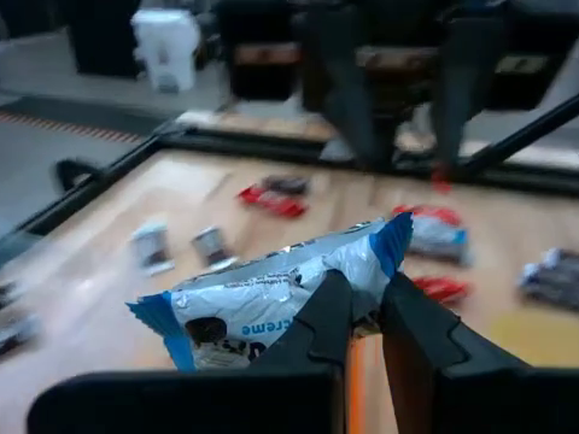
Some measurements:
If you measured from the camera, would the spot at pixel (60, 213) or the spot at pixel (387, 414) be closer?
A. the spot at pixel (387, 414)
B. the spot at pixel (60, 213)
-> A.
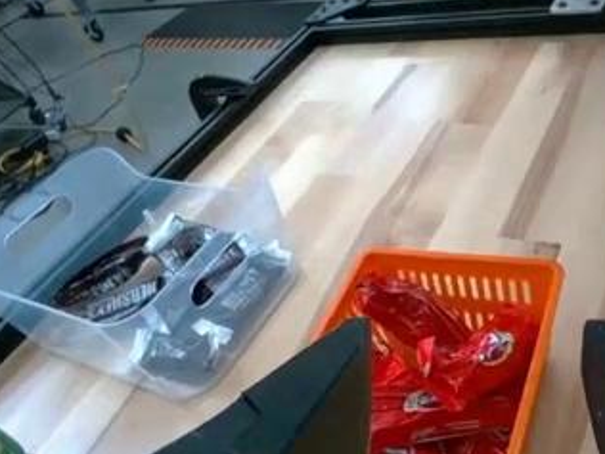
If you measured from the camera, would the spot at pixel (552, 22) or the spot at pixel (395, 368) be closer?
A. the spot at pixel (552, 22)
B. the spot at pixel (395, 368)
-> B.
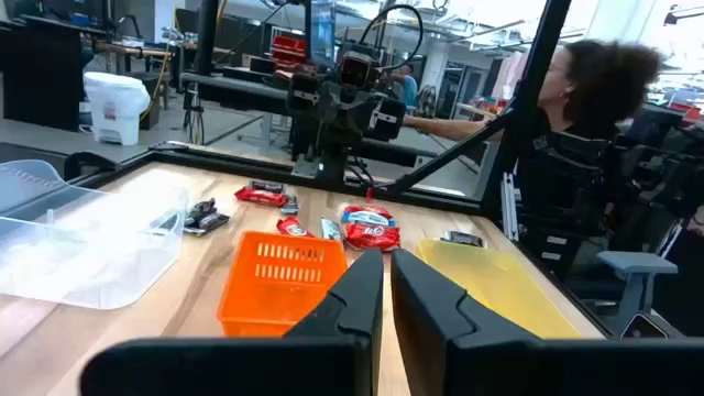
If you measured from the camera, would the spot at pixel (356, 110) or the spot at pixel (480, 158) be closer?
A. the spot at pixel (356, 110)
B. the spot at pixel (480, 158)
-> A.
